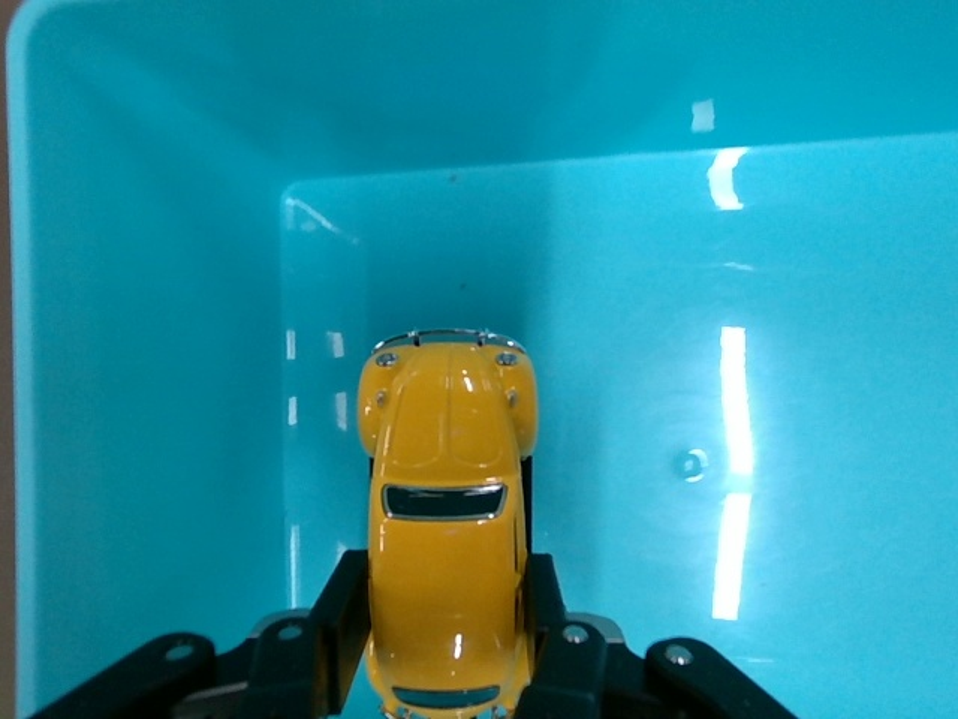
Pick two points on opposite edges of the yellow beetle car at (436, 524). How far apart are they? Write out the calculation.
Real size ≈ 3.7 cm
Opposite edges: (370, 524), (526, 524)
Apparent size = 526 - 370 = 156 px
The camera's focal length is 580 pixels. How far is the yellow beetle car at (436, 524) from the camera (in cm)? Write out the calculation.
Distance from the camera = focal length · real size / apparent size = 580 · 3.7 / 156 = 13.8 cm
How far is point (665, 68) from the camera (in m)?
0.149
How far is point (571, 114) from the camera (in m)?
0.171
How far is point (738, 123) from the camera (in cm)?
17.9
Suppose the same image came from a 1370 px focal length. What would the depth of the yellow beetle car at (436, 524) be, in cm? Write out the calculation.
Distance from the camera = focal length · real size / apparent size = 1370 · 3.7 / 156 = 32.5 cm
